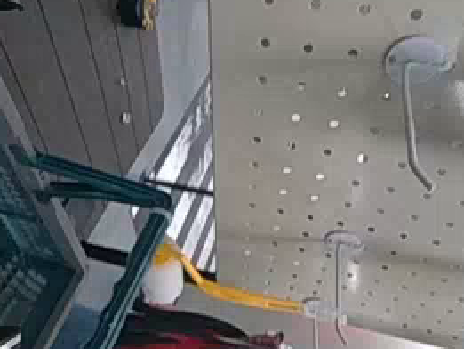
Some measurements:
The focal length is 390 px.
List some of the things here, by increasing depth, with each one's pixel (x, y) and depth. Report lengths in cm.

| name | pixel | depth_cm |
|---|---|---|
| white metal hook | [418, 59] | 23.8 |
| yellow plastic tool | [168, 251] | 33.7 |
| white metal hook | [340, 239] | 38.5 |

